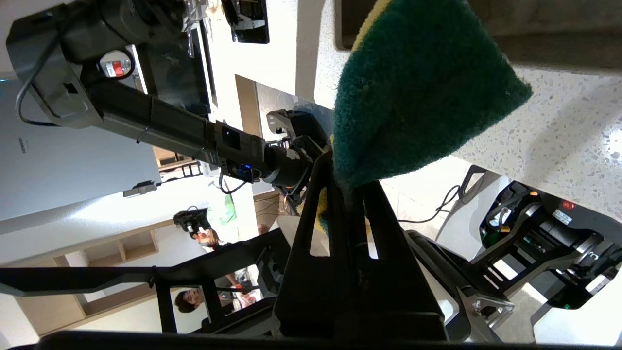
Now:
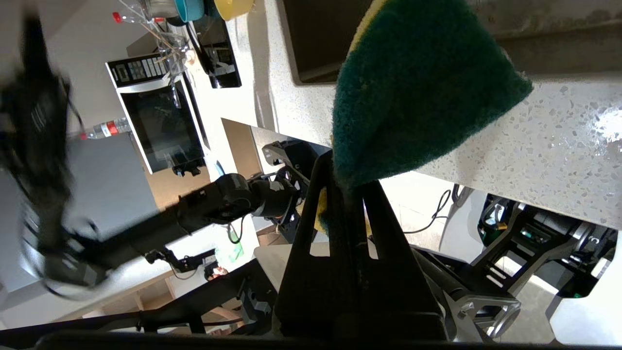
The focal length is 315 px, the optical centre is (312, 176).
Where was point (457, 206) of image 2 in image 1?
[462, 202]
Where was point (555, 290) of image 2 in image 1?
[542, 298]
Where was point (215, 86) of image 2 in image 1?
[234, 40]
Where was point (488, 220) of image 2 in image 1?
[491, 221]
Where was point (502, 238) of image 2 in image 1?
[505, 241]
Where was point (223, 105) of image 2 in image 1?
[242, 61]
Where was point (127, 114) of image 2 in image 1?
[136, 57]
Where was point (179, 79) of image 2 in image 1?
[195, 27]
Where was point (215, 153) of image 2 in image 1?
[222, 112]
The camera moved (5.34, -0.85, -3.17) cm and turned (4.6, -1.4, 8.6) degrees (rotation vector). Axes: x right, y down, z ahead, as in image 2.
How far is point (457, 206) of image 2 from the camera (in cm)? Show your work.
In image 1: (462, 202)
Lens distortion: small
Corrected for the turn = (462, 202) rotated by (-4.6, 1.4, -8.6) degrees = (477, 204)
Disparity in x = 477 − 457 = 20 px
Pixels from centre = 477 − 312 = 165 px
Depth = (focal length × move right − pixels from centre × move ahead) / disparity = (315 × 5.34 − 165 × (-3.17)) / 20 = (1682.1 − (-523.05)) / 20 = 2205.15 / 20 = 110.3 cm
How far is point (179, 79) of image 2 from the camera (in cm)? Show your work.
In image 1: (195, 27)
Lens distortion: small
Corrected for the turn = (195, 27) rotated by (-4.6, 1.4, -8.6) degrees = (189, 76)
Disparity in x = 189 − 179 = 10 px
Pixels from centre = 189 − 312 = -123 px
Depth = (focal length × move right − pixels from centre × move ahead) / disparity = (315 × 5.34 − (-123) × (-3.17)) / 10 = (1682.1 − 389.91) / 10 = 1292.19 / 10 = 129.2 cm
